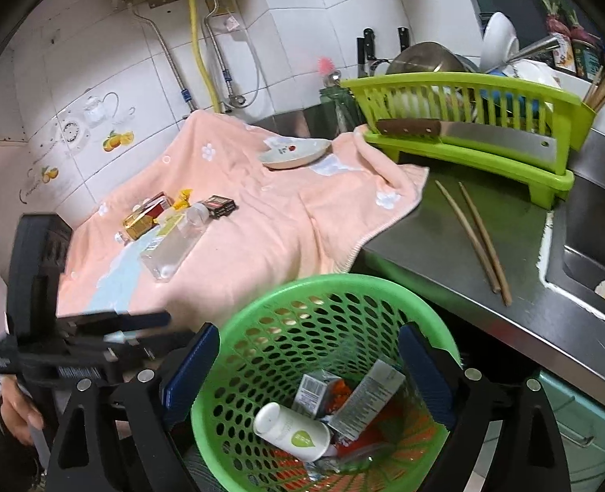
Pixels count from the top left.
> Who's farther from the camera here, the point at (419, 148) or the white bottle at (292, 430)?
I'd go with the point at (419, 148).
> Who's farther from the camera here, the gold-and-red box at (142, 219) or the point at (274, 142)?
I'd go with the point at (274, 142).
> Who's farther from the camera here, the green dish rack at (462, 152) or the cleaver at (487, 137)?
I'd go with the green dish rack.
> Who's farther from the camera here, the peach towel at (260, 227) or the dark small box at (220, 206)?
I'd go with the dark small box.
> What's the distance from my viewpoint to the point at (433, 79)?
It's 24.5 centimeters away.
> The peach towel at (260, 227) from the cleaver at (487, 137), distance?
Roughly 35.2 centimeters.
